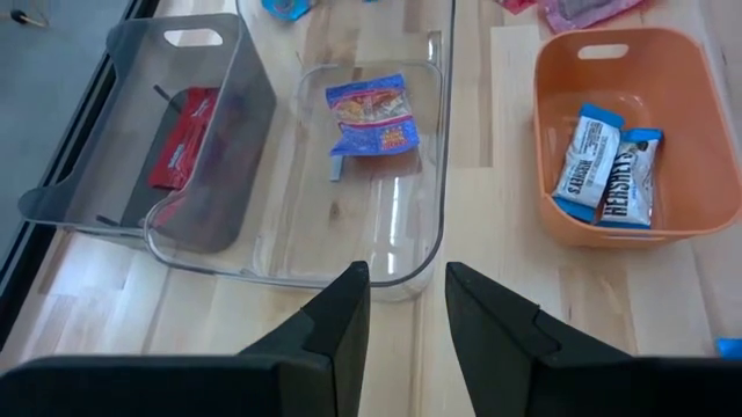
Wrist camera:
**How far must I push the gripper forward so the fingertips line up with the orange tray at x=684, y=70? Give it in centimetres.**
17.9 centimetres

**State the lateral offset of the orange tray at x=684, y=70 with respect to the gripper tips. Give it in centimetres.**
20.3 centimetres right

